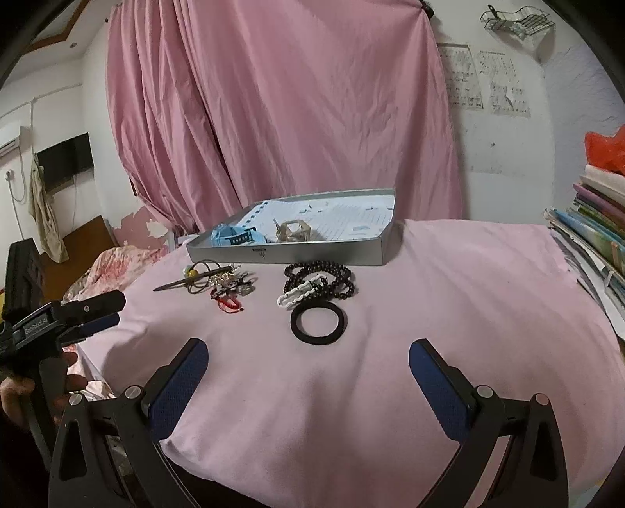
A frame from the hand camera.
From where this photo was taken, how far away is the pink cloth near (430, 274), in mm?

It's roughly 233mm from the lens.

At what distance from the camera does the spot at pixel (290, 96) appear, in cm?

The spot at pixel (290, 96) sits about 73.9cm away.

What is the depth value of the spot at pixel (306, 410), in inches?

Roughly 5.5in.

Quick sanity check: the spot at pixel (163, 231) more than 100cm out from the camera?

yes

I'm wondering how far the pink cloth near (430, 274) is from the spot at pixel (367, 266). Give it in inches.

Roughly 3.0in.

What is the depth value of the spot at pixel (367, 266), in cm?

27.7cm or so.

